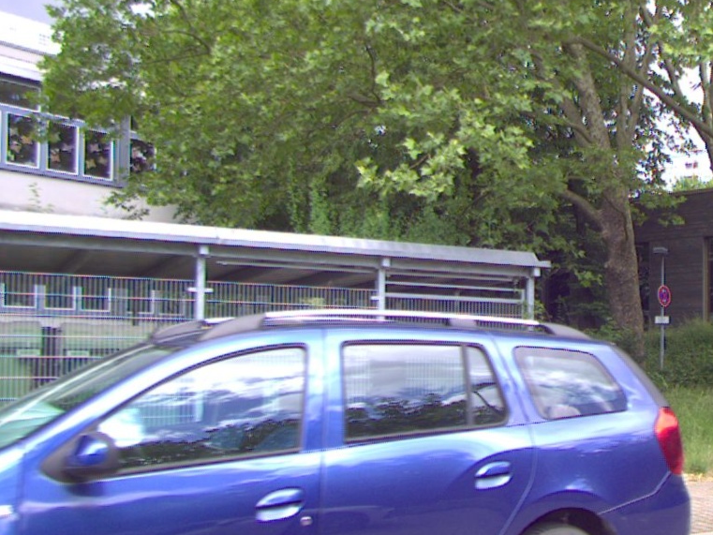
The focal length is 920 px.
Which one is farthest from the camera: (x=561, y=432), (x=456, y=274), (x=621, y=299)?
(x=621, y=299)

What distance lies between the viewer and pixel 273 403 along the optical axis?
4.06 m

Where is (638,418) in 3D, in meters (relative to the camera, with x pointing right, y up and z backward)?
(1.41, -0.72, -4.45)

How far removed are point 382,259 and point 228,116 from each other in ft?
21.3

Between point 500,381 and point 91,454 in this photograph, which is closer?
point 91,454

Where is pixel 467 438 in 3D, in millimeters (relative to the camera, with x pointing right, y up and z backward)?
(481, -710, -3942)

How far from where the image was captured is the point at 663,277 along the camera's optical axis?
32.8m

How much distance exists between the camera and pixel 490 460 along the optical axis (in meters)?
3.94

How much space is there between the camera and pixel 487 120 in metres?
11.4

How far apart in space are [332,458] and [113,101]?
1874 cm

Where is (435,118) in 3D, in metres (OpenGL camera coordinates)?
(1.02, 1.80, -11.81)

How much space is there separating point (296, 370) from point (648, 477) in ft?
6.11

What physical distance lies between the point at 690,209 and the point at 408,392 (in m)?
29.7

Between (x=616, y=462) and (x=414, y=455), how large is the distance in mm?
1115

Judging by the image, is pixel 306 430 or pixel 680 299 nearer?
pixel 306 430

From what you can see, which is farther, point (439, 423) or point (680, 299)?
point (680, 299)

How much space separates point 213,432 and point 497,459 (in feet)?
5.09

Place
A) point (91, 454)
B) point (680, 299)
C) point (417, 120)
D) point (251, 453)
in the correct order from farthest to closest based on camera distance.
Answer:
point (680, 299), point (417, 120), point (251, 453), point (91, 454)

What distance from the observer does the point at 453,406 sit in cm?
452

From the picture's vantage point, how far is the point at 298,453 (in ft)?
11.9

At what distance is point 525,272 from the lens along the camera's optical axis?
1197 centimetres

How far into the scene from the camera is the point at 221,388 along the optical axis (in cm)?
488

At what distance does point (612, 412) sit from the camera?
4325 mm
